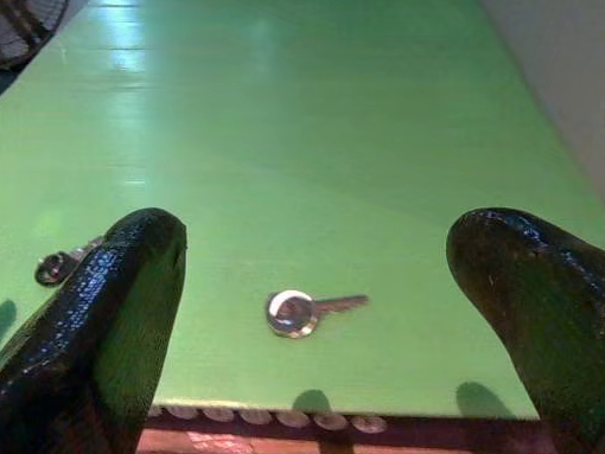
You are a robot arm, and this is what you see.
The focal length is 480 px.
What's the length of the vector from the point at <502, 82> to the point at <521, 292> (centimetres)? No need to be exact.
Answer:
36 cm.
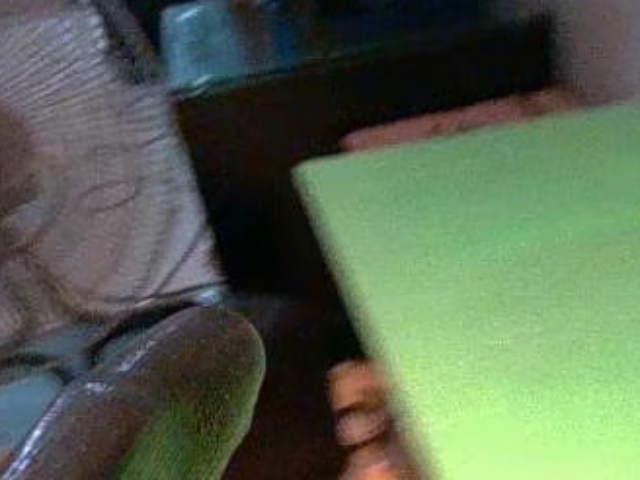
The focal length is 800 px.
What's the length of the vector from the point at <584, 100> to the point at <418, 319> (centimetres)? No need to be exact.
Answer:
63 cm.
